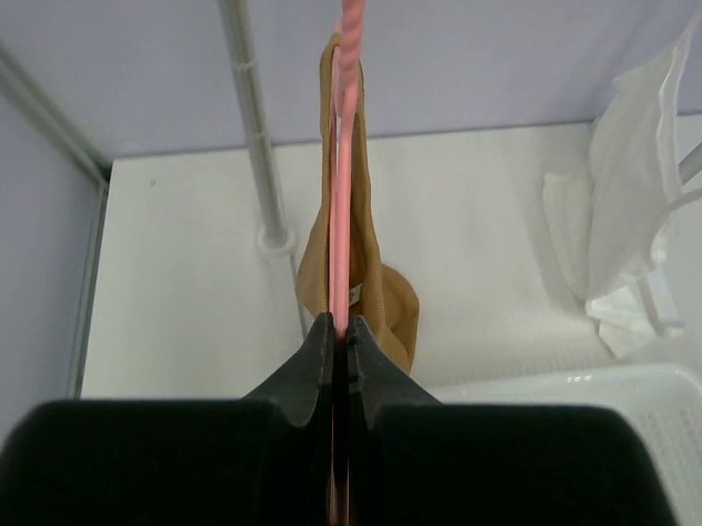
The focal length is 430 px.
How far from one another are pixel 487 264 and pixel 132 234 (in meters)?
0.533

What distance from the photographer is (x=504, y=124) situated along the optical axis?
0.733 metres

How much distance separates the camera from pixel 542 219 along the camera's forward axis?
0.668 m

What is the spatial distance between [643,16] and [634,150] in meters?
0.210

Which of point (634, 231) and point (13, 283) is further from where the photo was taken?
point (13, 283)

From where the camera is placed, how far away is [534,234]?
0.657 metres

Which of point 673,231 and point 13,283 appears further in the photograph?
point 673,231

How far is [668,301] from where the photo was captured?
59.5cm

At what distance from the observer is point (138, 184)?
2.252ft

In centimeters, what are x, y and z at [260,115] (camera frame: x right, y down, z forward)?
(-8.2, -13.3, 39.2)

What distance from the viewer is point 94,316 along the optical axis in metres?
0.602

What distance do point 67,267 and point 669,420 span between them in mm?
851

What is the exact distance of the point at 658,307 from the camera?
0.591 meters

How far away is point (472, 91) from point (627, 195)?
0.275m

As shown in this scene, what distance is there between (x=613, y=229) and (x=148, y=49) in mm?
604

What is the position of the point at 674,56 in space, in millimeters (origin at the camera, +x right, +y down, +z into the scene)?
(349, -224, 464)

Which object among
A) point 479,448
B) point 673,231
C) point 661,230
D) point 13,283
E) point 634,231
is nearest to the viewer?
point 479,448

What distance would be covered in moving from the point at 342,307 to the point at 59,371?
620 millimetres

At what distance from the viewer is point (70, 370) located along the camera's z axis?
602 mm

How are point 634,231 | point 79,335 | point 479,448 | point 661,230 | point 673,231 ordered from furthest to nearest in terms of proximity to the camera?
point 673,231 > point 79,335 > point 634,231 > point 661,230 > point 479,448

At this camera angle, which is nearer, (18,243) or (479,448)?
(479,448)

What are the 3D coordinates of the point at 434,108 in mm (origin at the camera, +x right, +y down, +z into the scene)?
(131, -242, 676)

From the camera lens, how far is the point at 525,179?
697 millimetres
